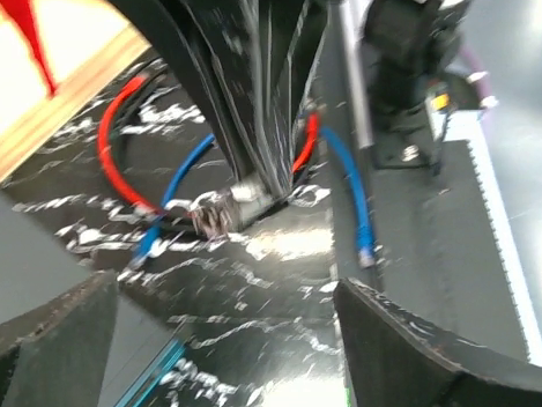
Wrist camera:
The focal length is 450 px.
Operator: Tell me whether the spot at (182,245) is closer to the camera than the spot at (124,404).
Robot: No.
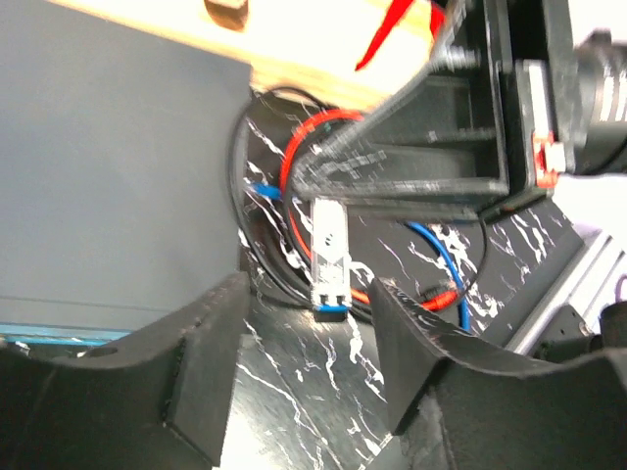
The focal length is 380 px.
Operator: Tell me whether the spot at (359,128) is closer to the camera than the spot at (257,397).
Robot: Yes.
